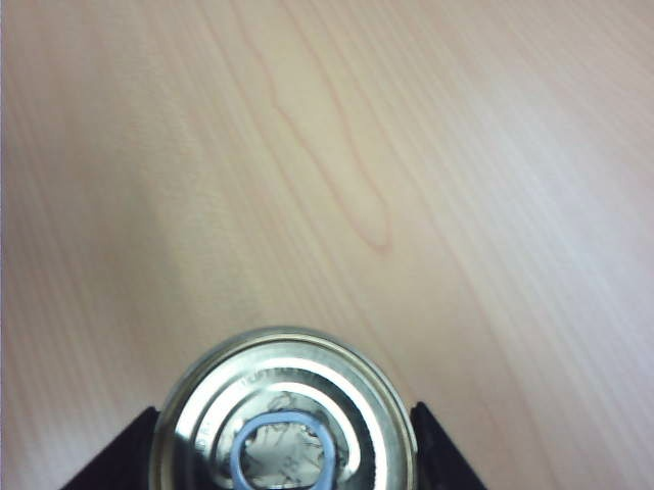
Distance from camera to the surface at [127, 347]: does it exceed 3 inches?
yes
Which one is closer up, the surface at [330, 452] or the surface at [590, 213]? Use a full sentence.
Of the surface at [330, 452] and the surface at [590, 213], the one in front from the camera's view is the surface at [330, 452].
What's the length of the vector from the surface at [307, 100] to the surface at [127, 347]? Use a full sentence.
The real-world distance between the surface at [307, 100] and the surface at [127, 347] is approximately 5.0 inches.
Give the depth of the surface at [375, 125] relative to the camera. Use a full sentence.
In this image, the depth of the surface at [375, 125] is roughly 7.9 inches.
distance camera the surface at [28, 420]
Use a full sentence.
The surface at [28, 420] is at a depth of 6.8 inches.
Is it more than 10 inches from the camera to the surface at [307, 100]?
no
